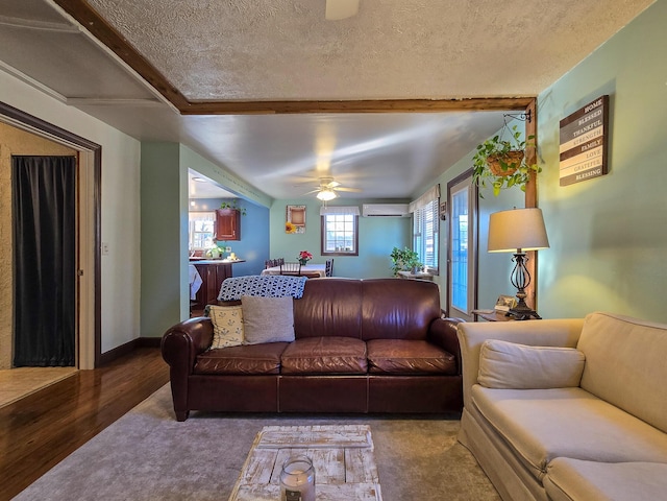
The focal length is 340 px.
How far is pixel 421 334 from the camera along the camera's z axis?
278 cm

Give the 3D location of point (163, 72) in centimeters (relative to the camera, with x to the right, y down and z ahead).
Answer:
(-123, -128, 243)

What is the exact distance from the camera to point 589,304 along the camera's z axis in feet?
7.18

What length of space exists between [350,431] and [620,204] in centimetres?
195

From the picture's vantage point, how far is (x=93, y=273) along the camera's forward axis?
326cm

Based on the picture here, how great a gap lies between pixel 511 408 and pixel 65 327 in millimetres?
3916

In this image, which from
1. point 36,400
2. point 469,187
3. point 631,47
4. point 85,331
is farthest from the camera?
point 469,187

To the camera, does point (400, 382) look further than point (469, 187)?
No

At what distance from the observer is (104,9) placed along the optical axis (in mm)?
1786

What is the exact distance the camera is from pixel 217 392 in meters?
2.24

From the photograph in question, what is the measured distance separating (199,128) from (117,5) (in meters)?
1.70

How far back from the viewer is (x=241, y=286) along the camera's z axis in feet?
9.36

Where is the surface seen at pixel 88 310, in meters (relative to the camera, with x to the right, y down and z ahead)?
(-2.37, 0.58, 3.25)

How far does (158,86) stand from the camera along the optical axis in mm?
2592

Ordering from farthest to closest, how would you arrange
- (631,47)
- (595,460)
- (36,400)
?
(36,400) → (631,47) → (595,460)

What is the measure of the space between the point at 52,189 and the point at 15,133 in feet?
2.03

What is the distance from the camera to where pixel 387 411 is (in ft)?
7.34

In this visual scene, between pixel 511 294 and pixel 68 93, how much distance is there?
4.24 m

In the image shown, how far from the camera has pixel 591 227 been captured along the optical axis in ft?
7.11

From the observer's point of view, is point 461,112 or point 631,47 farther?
point 461,112

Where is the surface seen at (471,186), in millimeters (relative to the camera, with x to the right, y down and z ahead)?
(1703, -790, 4152)

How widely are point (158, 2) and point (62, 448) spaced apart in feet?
8.25

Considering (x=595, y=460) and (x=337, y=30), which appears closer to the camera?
(x=595, y=460)
